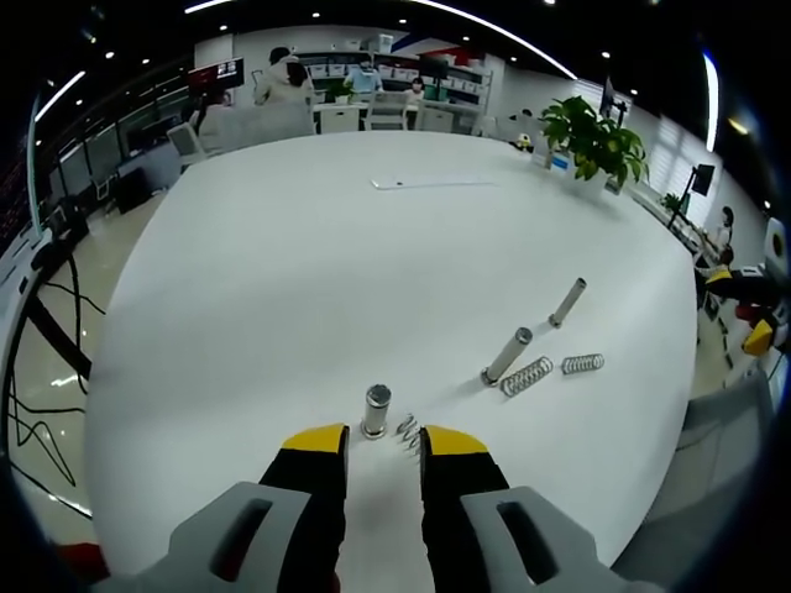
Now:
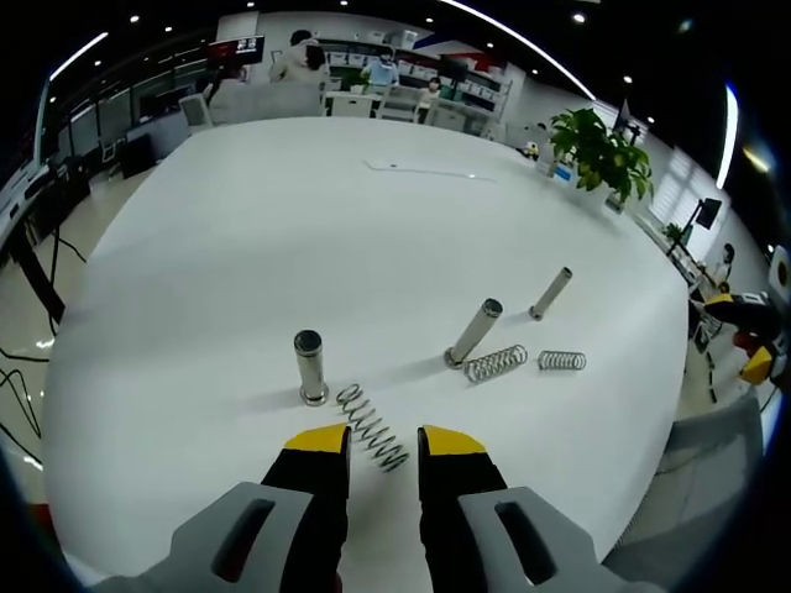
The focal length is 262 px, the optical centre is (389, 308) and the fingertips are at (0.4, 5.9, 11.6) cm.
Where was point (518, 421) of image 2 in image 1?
[549, 426]
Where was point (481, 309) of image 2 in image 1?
[514, 337]
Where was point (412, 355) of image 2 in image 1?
[450, 378]
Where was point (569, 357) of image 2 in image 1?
[588, 359]
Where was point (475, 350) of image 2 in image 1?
[508, 369]
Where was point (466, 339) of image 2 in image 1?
[501, 361]
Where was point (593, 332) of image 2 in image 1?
[609, 330]
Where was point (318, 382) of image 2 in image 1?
[381, 422]
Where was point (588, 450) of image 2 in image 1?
[611, 441]
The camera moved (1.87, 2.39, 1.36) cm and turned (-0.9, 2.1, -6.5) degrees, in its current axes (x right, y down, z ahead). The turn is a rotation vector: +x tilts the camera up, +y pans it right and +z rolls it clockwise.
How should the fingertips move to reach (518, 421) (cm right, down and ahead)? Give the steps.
In image 1: (549, 426)
Lens distortion: too large to triangulate
Depth by eye: about 15.4 cm
Right of the camera: about 9.0 cm
Down from the camera: about 7.9 cm
Offset = (right, down, depth) - fingertips = (9.0, 7.9, 15.4) - (0.4, 5.9, 11.6) = (8.6, 2.0, 3.8) cm
Would the fingertips close on that exact spot? no
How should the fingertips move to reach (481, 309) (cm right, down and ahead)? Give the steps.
In image 1: (514, 337)
Lens distortion: too large to triangulate
Depth by eye: about 13.9 cm
Right of the camera: about 5.1 cm
Down from the camera: about 0.1 cm
Offset = (right, down, depth) - fingertips = (5.1, 0.1, 13.9) - (0.4, 5.9, 11.6) = (4.7, -5.8, 2.3) cm
Would the fingertips close on that exact spot? no
